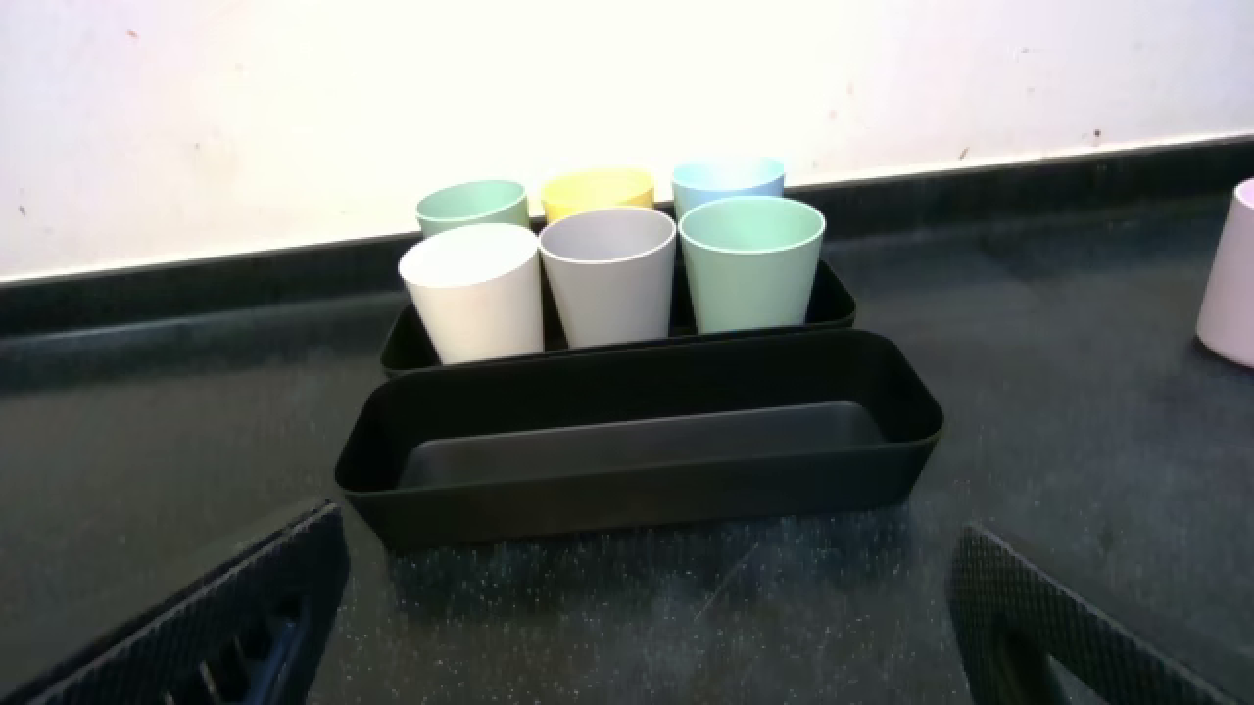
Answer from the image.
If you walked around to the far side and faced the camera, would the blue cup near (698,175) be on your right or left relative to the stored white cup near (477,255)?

left

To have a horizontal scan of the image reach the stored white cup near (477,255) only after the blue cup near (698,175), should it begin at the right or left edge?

right

